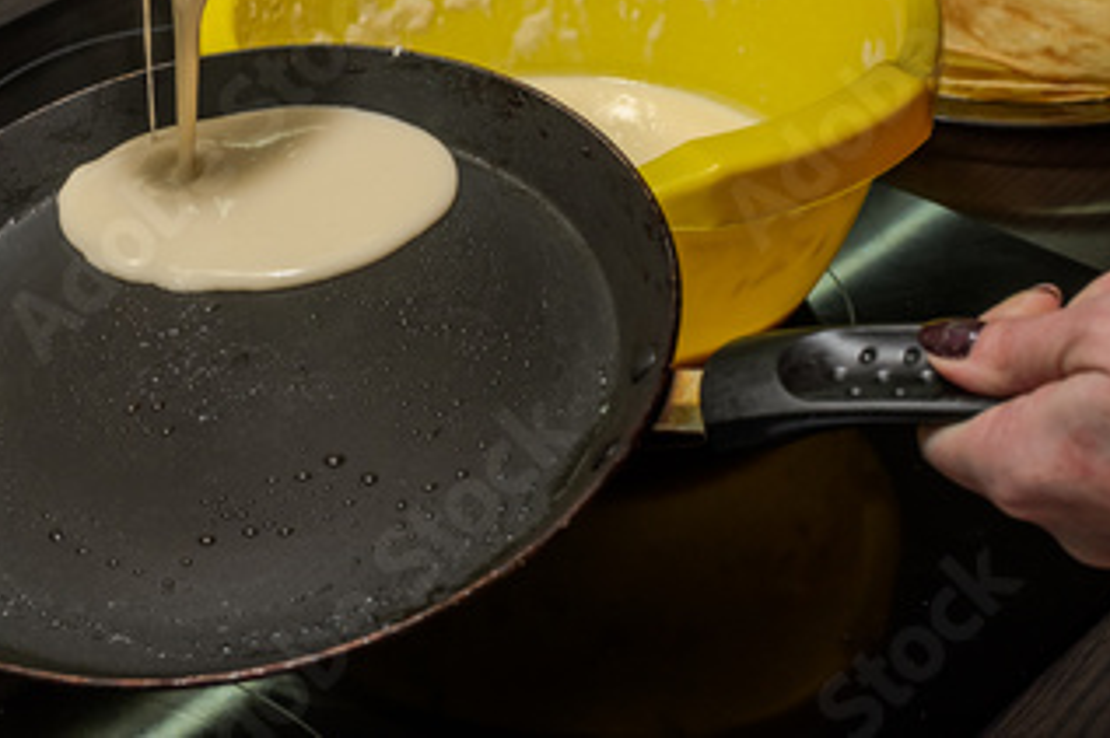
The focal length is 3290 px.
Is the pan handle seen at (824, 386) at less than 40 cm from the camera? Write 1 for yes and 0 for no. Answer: 0
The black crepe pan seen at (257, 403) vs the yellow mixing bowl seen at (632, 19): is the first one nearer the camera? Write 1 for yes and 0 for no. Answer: 1
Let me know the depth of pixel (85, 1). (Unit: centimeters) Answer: 126.6
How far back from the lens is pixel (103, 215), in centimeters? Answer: 103.5
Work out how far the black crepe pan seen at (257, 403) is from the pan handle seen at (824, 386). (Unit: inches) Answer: 6.7
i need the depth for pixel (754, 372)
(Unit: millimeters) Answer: 913
